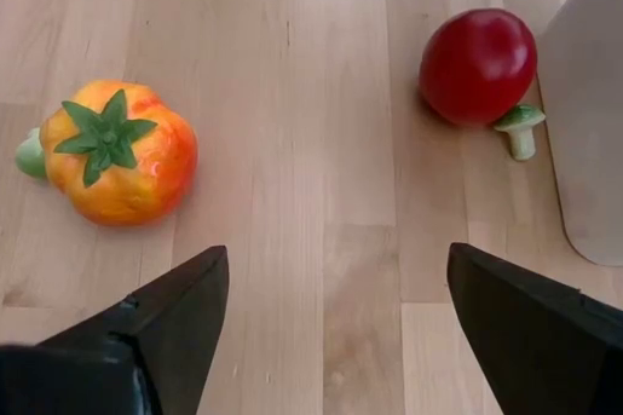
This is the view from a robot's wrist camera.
Suppose the pepper at 115,153 stays put and the gripper edges right from the camera's view. Does the gap between them shrink?
No.

Measuring the gap starting at the pepper at 115,153 and ending at the gripper, which direction would the ruler point, from the camera's view, right or left?
Right.

